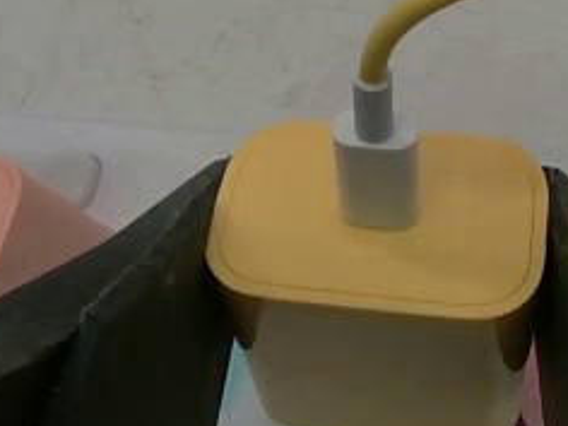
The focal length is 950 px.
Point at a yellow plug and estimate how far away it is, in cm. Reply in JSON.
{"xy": [386, 335], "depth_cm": 11.6}
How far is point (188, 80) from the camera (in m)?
0.280
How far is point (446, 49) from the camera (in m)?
0.264
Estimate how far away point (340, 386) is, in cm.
13.0
